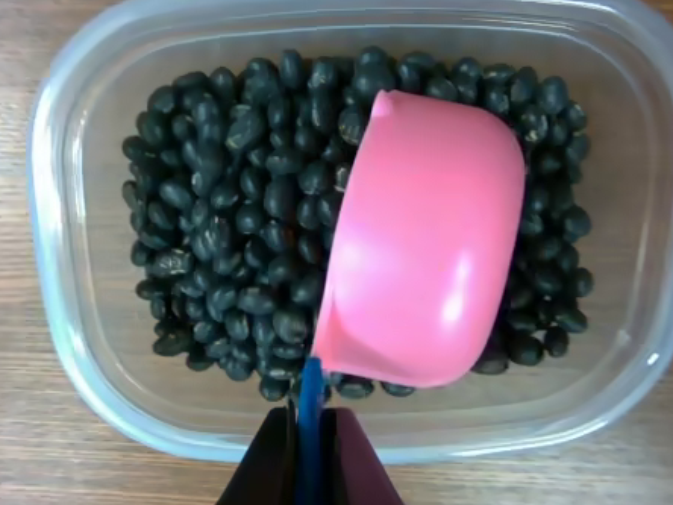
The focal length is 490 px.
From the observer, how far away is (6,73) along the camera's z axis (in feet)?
0.564

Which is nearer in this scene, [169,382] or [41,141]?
[41,141]

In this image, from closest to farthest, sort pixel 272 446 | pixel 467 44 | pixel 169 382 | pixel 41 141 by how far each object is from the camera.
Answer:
1. pixel 272 446
2. pixel 41 141
3. pixel 467 44
4. pixel 169 382

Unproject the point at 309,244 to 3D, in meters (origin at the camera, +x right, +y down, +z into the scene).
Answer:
(-0.007, -0.002, 0.133)

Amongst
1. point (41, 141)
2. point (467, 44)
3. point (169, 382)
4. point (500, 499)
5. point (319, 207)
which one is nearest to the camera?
point (41, 141)

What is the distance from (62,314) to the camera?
11.9 cm

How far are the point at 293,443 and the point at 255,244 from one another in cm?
6.8

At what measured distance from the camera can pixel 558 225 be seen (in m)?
0.149

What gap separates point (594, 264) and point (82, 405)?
0.220 metres

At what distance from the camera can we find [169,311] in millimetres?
143

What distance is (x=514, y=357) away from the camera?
0.491 ft

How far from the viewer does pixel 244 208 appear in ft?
0.438

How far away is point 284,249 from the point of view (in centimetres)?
13.4

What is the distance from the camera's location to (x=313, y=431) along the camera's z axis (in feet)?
0.268

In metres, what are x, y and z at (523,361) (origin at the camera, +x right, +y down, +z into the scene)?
(0.056, 0.033, 0.149)

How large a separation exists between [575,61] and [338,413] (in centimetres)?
16.1

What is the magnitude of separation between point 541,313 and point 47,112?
0.142m

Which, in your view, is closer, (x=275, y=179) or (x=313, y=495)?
(x=313, y=495)

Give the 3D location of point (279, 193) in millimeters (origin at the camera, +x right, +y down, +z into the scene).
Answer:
(-15, -16, 130)

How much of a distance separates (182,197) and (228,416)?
0.111m

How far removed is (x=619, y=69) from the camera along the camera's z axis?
0.184m

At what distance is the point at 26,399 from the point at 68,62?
0.158m

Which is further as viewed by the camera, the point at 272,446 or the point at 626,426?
the point at 626,426
